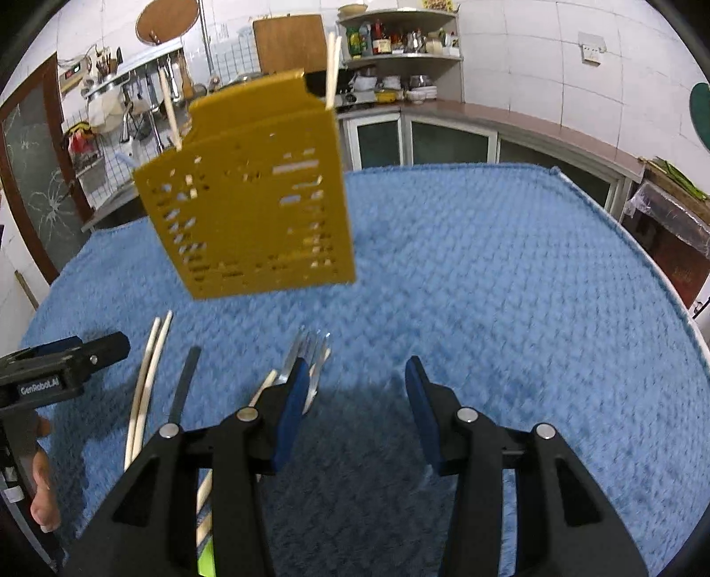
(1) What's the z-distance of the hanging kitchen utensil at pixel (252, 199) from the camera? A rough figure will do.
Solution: The depth is 16 cm.
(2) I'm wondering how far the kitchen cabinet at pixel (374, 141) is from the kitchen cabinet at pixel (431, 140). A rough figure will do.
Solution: Close to 27 cm.
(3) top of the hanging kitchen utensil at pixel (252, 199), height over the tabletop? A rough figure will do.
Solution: It reaches 15 cm.
